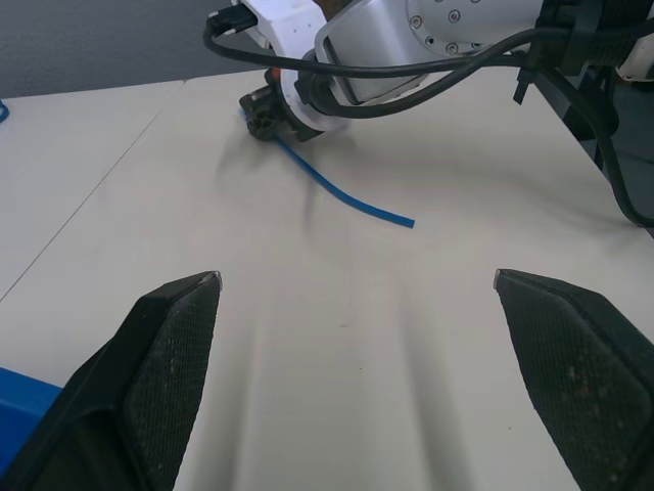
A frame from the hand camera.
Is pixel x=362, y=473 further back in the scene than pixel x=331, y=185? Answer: No
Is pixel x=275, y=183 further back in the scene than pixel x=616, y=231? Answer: Yes
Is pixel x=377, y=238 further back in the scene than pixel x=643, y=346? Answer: Yes
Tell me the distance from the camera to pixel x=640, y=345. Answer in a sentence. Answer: The camera is 6.3 cm from pixel x=640, y=345.
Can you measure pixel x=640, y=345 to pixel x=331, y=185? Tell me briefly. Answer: Roughly 27.2 cm.
